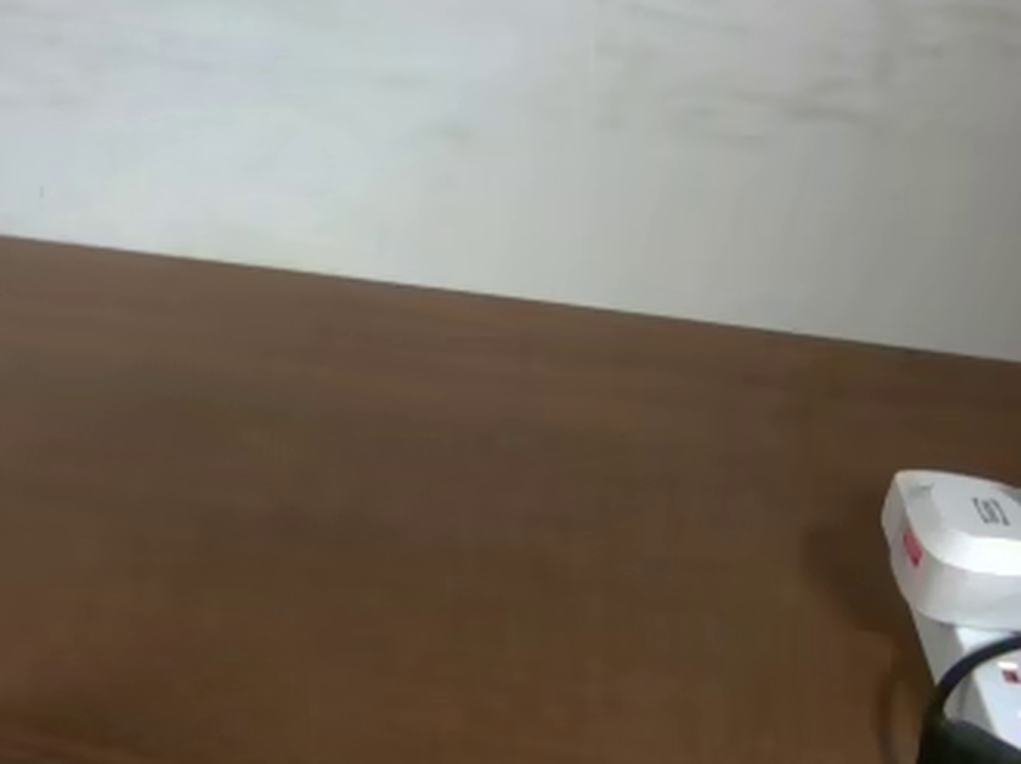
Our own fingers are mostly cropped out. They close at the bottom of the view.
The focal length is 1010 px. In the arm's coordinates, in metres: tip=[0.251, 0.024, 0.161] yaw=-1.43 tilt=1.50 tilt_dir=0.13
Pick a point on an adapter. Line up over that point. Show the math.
Adapter: pixel (1003, 536)
Spot straight below the gripper: below the image
Gap right in the image ≈ 0.198 m
Gap up in the image ≈ 0.209 m
Image right, in the arm's axes = (cos(yaw), sin(yaw)) = (cos(-1.43), sin(-1.43)) = (0.140, -0.990)
Image up, in the arm's axes = (-sin(yaw), cos(yaw)) = (0.990, 0.140)
Move = gap right × image right + gap up × image up = 0.198 × (0.140, -0.990) + 0.209 × (0.990, 0.140) = (0.235, -0.167) m
New position = tip + move = (0.251, 0.024) + (0.235, -0.167) = (0.486, -0.143) m
Distance to move = √(0.235² + (-0.167)²) = 0.288 m
Lined up before moving (within 0.02 m)? 0.288 ≥ 0.02, so no
